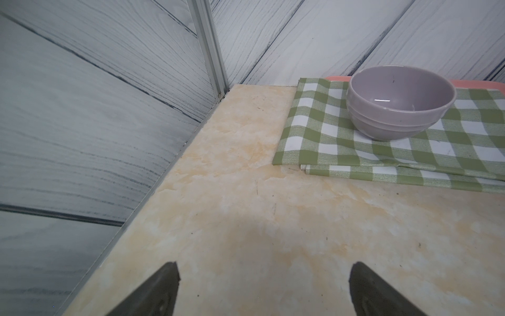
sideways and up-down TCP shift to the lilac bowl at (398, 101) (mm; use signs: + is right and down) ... (+206, -49)
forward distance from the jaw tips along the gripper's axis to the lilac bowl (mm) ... 204
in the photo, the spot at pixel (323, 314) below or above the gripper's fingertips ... below
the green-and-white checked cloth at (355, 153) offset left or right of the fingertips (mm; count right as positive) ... +125
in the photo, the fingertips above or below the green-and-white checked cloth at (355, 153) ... below
